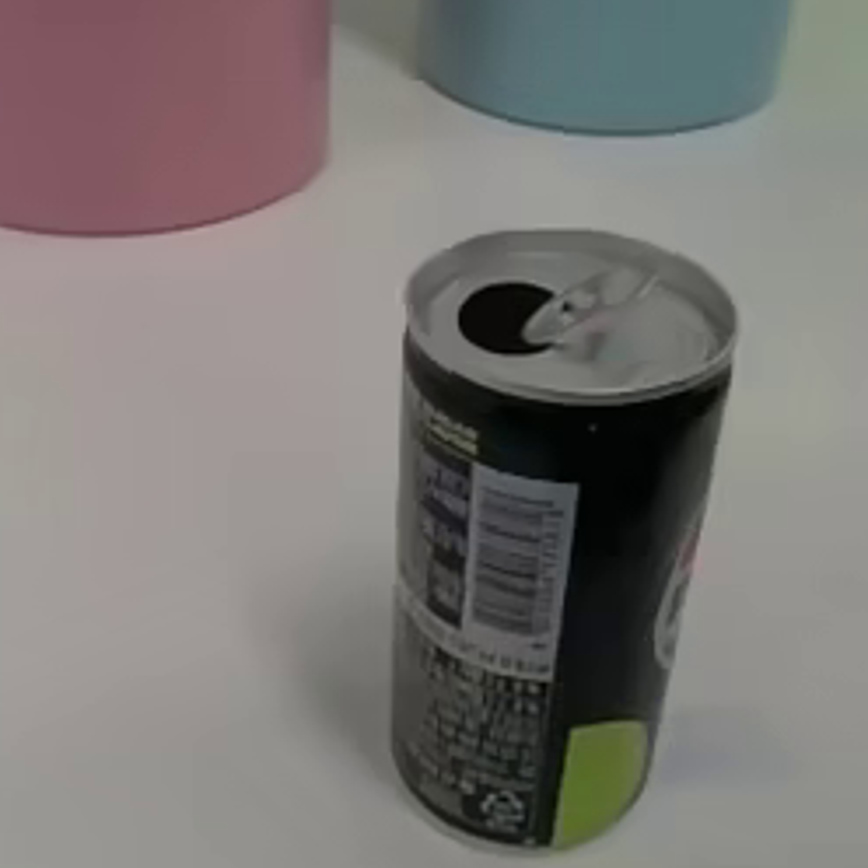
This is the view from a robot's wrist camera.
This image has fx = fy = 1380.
how long is the can @ 554,439
Measure in cm. Just the number.
Answer: 11
Do you know how wide the can @ 554,439 is? Measure in cm. Just the number.
Answer: 5
What's the depth to the can @ 554,439? Measure in cm. Just the number.
Answer: 20
